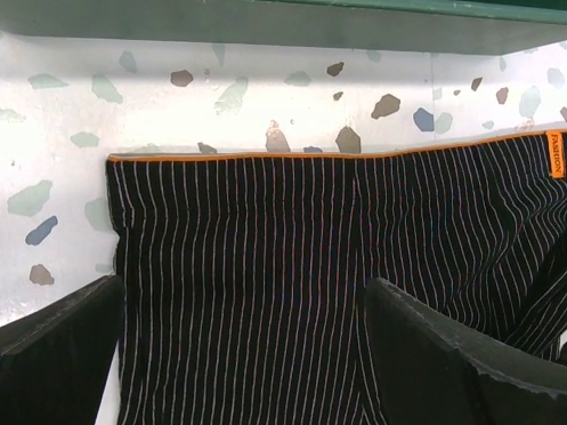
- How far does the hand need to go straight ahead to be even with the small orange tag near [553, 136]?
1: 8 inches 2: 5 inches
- 2: 5 inches
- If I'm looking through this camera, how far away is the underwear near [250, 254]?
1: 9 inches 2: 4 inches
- 1: 9 inches
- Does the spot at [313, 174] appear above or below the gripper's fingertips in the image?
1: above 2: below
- 1: above
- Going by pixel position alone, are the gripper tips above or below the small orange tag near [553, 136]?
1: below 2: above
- 1: below
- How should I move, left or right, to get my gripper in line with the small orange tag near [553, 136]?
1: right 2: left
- 1: right
